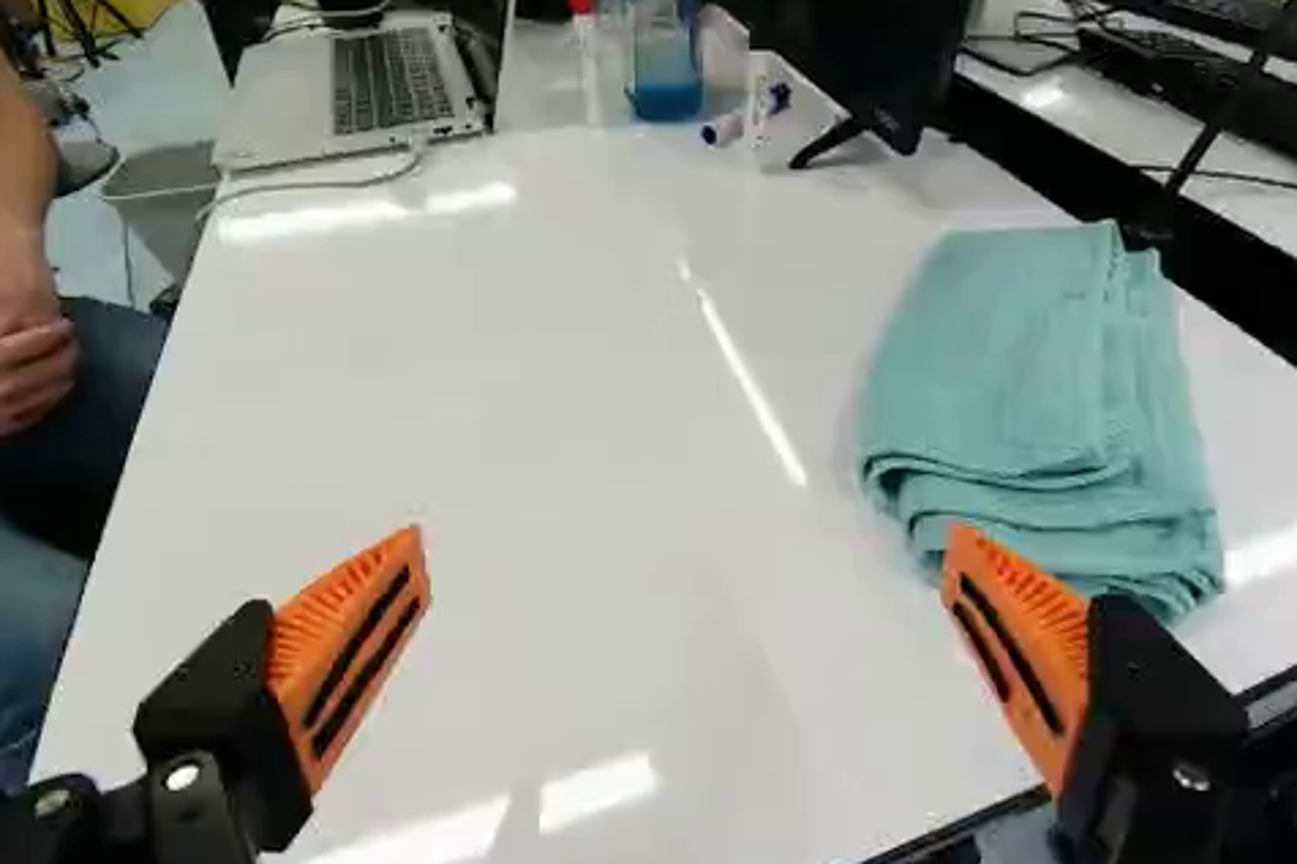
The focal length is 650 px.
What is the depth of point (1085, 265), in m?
0.362
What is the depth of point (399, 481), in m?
0.309
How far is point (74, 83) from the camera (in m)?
2.932
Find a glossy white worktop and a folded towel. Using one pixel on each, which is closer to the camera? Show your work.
Glossy white worktop: pixel (570, 347), depth ≈ 37.6 cm
Folded towel: pixel (1031, 404), depth ≈ 29.5 cm
Depths: 29.5 < 37.6
Closer: folded towel
